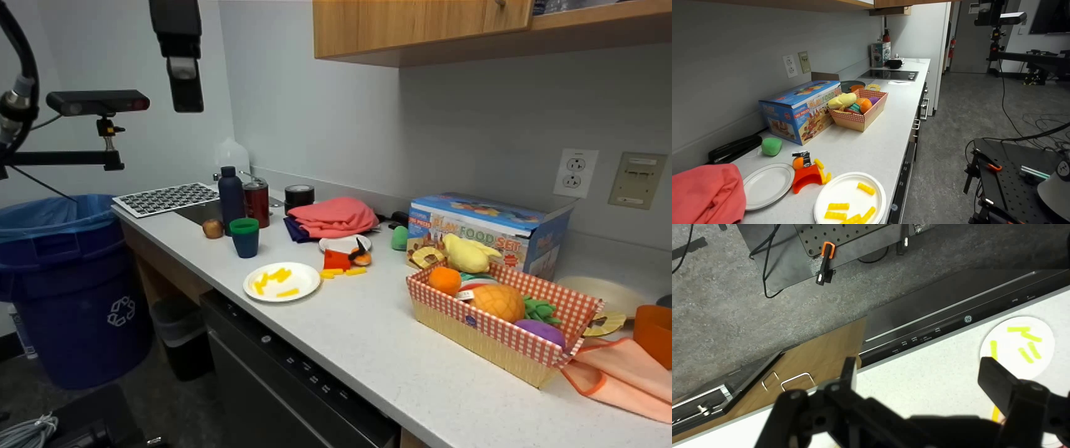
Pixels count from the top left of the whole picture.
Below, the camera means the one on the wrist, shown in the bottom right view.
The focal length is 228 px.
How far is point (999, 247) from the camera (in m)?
1.205
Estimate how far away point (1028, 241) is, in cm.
119.5
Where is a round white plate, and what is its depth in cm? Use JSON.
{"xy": [1009, 353], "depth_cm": 54.3}
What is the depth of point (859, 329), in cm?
105.3
